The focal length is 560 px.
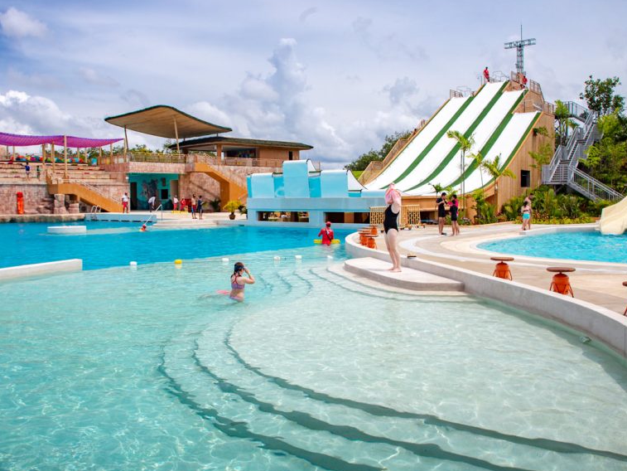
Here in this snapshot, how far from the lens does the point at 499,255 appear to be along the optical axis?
11357mm

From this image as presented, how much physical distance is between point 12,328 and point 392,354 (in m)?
4.84

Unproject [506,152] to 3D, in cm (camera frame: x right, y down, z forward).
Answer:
(789, -342, 2357)

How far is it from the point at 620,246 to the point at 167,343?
1198cm

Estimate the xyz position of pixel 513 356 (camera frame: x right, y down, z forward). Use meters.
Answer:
(1.97, 1.19, 5.68)

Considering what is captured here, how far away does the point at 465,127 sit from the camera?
90.7 ft

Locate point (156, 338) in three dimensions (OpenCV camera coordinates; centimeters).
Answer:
(-188, 124, 662)

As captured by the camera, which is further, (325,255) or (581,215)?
(581,215)

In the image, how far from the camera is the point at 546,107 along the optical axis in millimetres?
26731

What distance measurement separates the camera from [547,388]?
4.81m

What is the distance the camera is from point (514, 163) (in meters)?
23.3

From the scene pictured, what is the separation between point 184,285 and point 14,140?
91.2ft

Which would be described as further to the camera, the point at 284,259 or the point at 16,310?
the point at 284,259

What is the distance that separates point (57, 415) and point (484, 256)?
875cm

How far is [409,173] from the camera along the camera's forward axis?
81.7ft

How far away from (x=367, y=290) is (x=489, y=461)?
568cm

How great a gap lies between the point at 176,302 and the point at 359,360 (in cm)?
406

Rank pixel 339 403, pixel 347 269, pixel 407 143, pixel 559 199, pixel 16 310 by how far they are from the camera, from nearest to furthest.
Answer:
pixel 339 403 < pixel 16 310 < pixel 347 269 < pixel 559 199 < pixel 407 143

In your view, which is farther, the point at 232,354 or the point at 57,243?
the point at 57,243

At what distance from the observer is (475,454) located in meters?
3.70

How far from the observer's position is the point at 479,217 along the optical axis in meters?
20.7

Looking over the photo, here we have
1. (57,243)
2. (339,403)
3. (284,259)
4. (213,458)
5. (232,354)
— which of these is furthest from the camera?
(57,243)

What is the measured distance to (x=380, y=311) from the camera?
25.6ft
